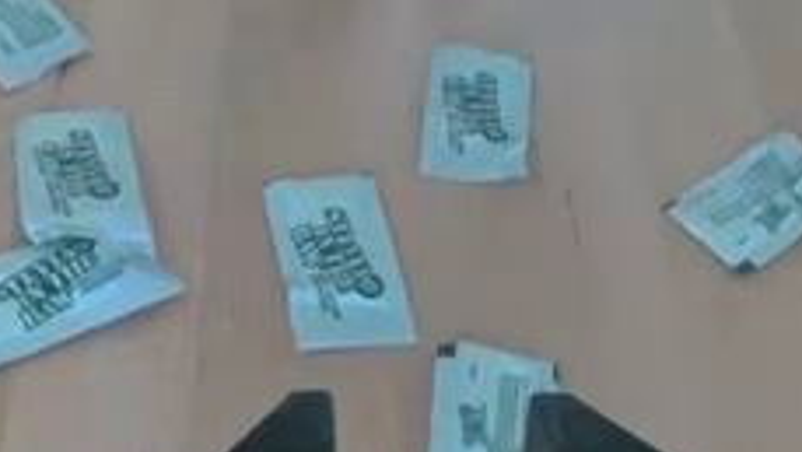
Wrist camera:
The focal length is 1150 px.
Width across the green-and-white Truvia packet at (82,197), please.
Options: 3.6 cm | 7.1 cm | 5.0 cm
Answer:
3.6 cm
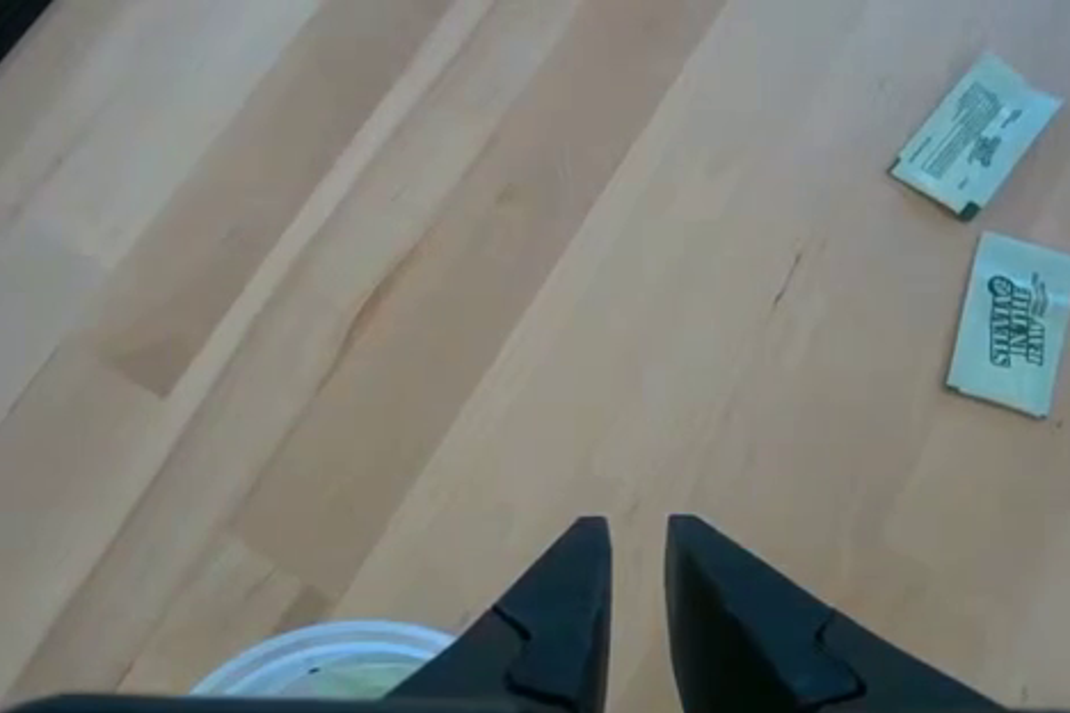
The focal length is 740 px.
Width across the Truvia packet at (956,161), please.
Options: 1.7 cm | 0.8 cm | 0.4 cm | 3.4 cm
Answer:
3.4 cm
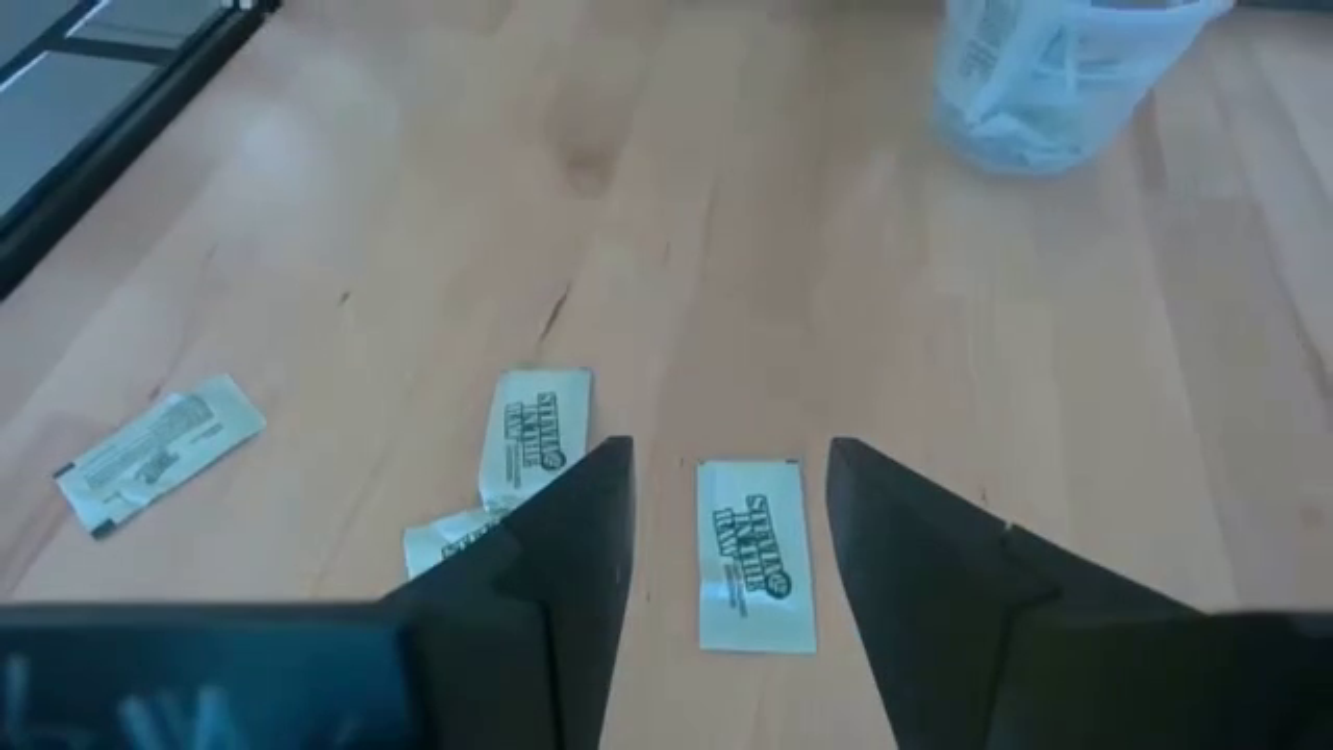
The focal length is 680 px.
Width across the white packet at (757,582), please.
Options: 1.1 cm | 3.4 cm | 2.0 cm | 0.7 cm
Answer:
3.4 cm
